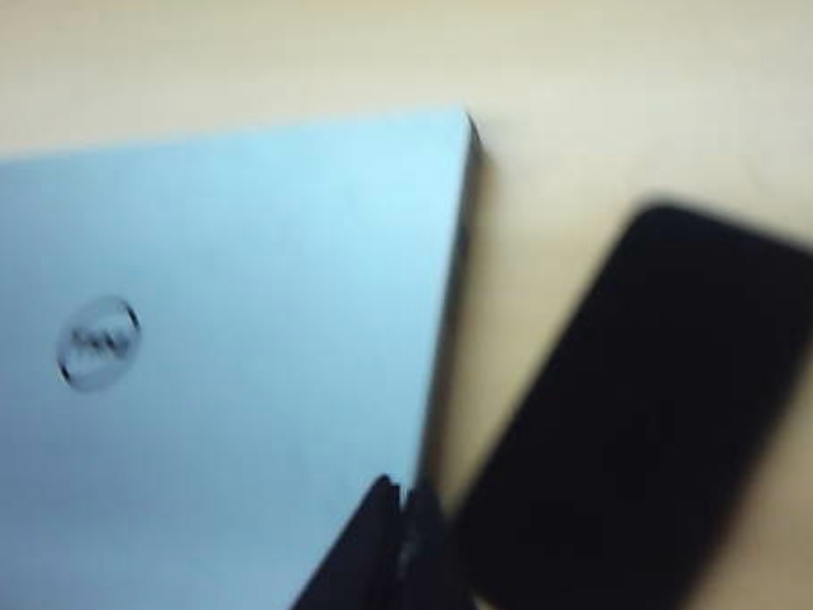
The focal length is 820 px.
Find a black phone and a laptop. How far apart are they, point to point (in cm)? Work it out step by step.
Black phone: pixel (590, 520), depth: about 26.8 cm
Laptop: pixel (195, 328), depth: about 35.6 cm
Difference across the image: about 16.7 cm
Depth difference = 35.6 - 26.8 = 8.8 cm
Total distance = sqrt(difference across the image^2 + depth difference^2) = sqrt(16.7^2 + 8.8^2) = 18.9 cm
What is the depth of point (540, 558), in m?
0.267
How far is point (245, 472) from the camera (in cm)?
31.1
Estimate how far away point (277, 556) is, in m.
0.289
